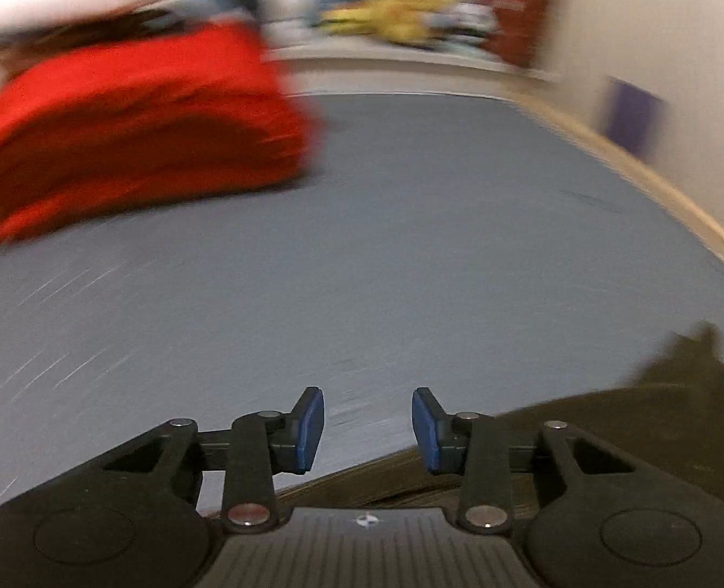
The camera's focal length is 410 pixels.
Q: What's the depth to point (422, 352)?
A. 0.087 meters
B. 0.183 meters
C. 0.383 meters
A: C
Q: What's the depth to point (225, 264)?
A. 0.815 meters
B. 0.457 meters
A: B
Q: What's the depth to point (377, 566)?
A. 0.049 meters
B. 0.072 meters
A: A
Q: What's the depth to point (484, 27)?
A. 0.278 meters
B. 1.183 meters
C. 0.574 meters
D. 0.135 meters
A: B
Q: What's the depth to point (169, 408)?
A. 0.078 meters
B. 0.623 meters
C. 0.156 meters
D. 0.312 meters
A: D
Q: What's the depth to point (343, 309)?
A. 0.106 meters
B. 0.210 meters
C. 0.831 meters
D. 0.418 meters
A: D
